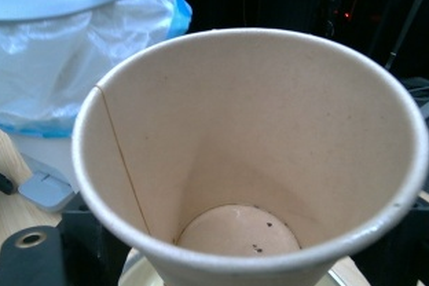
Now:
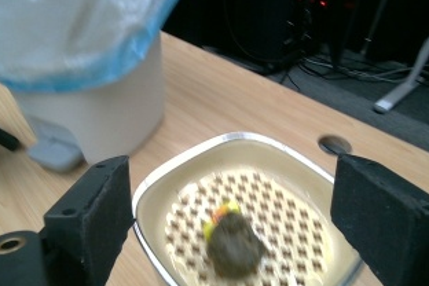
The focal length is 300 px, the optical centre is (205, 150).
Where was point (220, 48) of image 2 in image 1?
hidden
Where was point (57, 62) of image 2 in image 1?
[42, 111]
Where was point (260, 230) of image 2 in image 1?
out of view
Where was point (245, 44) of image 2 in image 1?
hidden
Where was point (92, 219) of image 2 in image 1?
on the gripper
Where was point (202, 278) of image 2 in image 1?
out of view
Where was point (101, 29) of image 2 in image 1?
[89, 79]
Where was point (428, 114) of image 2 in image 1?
out of view
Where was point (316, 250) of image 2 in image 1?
out of view
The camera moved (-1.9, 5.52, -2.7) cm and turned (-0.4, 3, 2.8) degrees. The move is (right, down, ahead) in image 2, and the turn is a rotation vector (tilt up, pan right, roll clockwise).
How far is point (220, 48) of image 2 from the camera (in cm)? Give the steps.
Same point in image 1: hidden, so can't triangulate
Estimated depth ≈ 193.4 cm
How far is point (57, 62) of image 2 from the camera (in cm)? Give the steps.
Same point in image 1: (42, 111)
Lens distortion: small
Without the rotation = (42, 111) rotated by (0.4, -3, -2.8) degrees = (19, 116)
Parallax in y = 116 - 62 = 54 px
Pixels from centre = 116 - 150 = -34 px
Depth = (focal length × move down - pixels from centre × move ahead) / parallax = (300 × 5.52 - (-34) × (-2.7)) / 54 = (1656 - 91.8) / 54 = 1564.2 / 54 = 29.0 cm
